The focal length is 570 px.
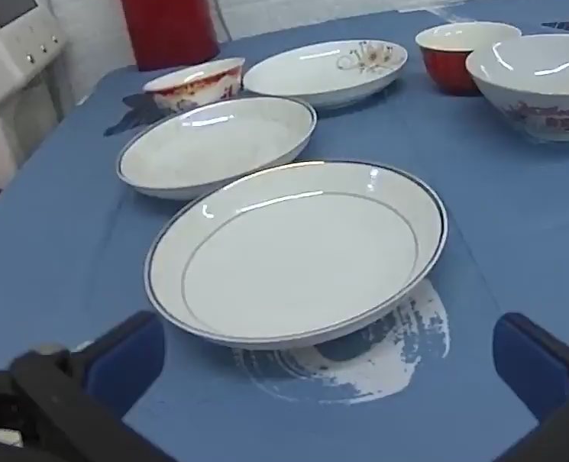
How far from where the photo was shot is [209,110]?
0.551m

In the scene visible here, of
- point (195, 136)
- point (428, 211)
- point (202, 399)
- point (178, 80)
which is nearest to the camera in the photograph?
point (202, 399)

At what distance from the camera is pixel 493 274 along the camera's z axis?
30.7 centimetres

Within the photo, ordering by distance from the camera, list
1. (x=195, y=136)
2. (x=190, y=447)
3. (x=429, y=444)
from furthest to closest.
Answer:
(x=195, y=136), (x=190, y=447), (x=429, y=444)

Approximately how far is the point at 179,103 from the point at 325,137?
155mm

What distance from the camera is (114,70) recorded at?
956mm

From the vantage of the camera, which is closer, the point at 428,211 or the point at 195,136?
the point at 428,211

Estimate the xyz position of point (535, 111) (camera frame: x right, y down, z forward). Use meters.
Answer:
(0.181, -0.085, 0.378)

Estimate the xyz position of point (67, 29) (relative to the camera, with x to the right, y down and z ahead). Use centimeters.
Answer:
(-39.1, -34.6, 91.3)

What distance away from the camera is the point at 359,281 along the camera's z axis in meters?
0.317

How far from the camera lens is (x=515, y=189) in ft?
1.223

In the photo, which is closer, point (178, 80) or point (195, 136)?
point (195, 136)

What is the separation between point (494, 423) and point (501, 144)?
0.270m

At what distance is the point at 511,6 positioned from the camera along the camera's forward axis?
2.719ft

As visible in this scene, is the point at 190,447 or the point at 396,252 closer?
the point at 190,447

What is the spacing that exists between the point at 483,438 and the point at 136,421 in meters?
0.165

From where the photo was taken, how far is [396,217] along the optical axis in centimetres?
35.2

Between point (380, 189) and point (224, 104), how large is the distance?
24.0 centimetres

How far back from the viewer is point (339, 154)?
475 mm

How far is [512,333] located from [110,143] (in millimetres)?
564

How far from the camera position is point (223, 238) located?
14.81 inches

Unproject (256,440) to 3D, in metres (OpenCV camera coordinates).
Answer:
(-0.014, 0.095, 0.248)

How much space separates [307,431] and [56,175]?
0.433 metres
